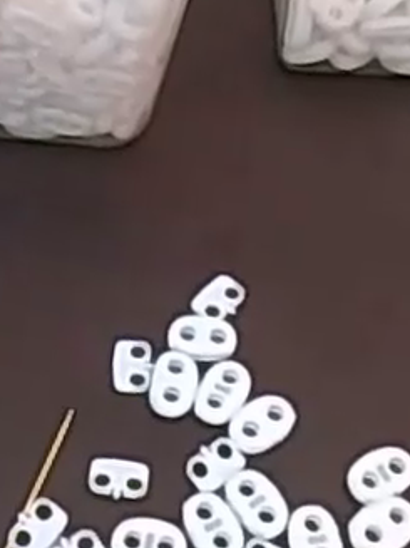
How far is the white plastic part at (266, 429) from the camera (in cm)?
36.6
